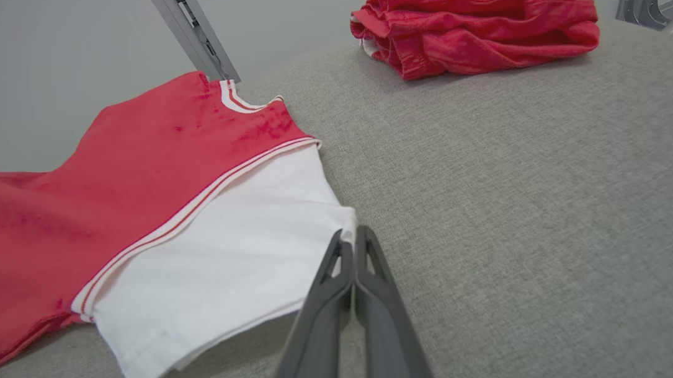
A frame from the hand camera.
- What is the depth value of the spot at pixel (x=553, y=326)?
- It's about 104 mm away.
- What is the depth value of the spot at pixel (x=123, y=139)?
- It's about 263 mm away.
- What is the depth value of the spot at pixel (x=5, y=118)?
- It's about 583 mm away.
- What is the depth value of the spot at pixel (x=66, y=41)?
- It's about 535 mm away.
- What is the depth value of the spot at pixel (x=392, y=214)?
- It's about 153 mm away.
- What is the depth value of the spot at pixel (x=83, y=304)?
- It's about 149 mm away.
